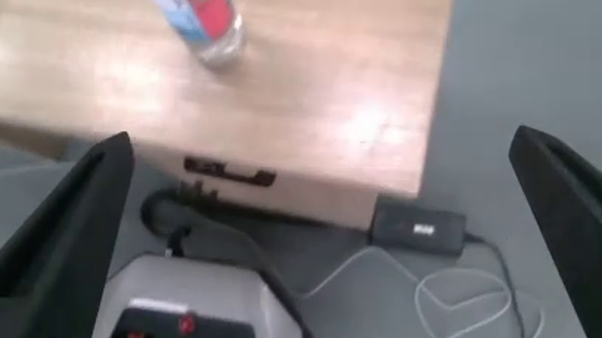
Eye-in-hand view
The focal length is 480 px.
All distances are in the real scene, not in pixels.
Query: dist the spot at pixel (384, 114) to the spot at pixel (328, 167)? A rough figure will do.
Result: 3 inches or so.
Query: Quick one: depth of the spot at pixel (565, 45)? A rough figure will do.
Result: About 48 inches from the camera.
Query: I'd like the distance from the camera to the spot at pixel (586, 135). A rough figure will do.
Result: Looks like 46 inches.
